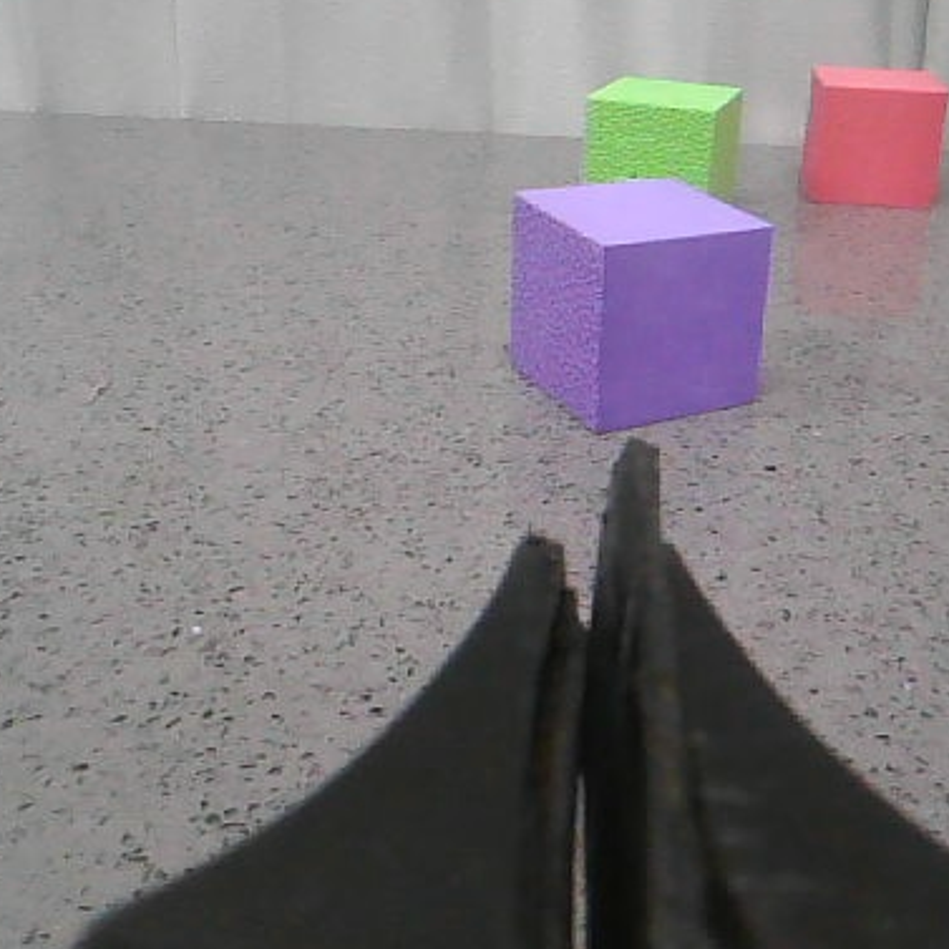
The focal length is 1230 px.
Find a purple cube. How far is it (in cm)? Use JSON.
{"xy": [638, 273], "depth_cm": 35.5}
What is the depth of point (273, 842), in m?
0.064
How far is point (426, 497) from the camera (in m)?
0.329
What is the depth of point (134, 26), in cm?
72.1
